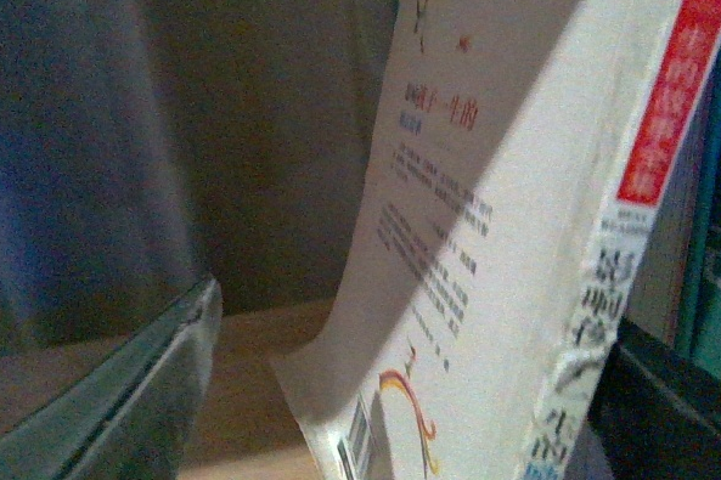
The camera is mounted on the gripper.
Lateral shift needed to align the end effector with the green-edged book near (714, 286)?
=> For the green-edged book near (714, 286): 9.3cm right.
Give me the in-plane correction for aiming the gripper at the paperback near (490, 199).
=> Roughly 2.3cm right and 1.7cm up.
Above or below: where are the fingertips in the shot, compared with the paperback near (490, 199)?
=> In the shot, the fingertips are below the paperback near (490, 199).
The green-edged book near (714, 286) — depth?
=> The green-edged book near (714, 286) sits about 13.1cm away.
